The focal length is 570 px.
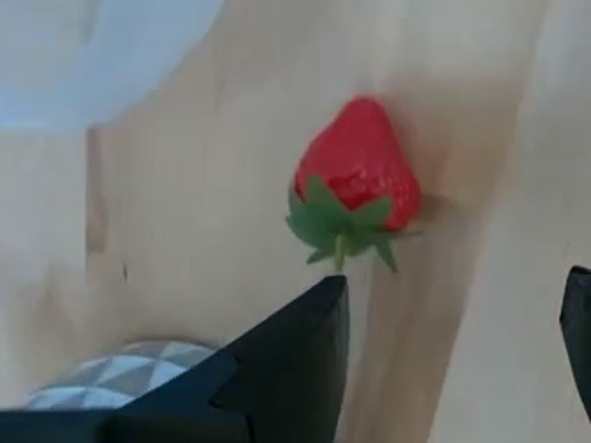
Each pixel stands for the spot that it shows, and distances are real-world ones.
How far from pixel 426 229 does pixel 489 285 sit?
23 millimetres

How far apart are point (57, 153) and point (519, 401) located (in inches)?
6.57

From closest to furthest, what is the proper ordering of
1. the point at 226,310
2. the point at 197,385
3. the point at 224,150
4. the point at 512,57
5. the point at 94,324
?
1. the point at 197,385
2. the point at 512,57
3. the point at 224,150
4. the point at 226,310
5. the point at 94,324

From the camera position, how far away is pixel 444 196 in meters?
0.147

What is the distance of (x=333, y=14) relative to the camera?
0.145 m

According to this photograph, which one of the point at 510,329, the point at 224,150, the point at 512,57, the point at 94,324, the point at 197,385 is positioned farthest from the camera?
the point at 94,324

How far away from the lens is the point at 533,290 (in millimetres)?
144

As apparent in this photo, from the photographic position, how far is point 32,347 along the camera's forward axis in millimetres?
244

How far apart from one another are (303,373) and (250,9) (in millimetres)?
111

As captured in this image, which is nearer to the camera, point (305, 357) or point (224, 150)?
point (305, 357)

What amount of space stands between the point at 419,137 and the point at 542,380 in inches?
2.99

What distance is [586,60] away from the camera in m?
0.121

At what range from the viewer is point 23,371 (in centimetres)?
25.2

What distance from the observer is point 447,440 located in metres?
0.172

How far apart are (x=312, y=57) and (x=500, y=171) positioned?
0.191ft

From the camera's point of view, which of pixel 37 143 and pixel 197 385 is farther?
pixel 37 143

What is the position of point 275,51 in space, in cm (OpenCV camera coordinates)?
(-0.5, -4.6, 15.6)

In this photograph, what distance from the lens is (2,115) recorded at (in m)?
0.145

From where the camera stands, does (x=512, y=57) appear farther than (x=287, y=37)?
No

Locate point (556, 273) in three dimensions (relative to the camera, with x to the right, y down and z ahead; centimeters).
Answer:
(6.8, 1.4, 14.0)

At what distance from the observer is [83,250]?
21.4cm

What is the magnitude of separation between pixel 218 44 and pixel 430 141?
0.215ft

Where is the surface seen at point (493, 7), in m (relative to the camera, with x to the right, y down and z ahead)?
(0.046, -0.050, 0.127)
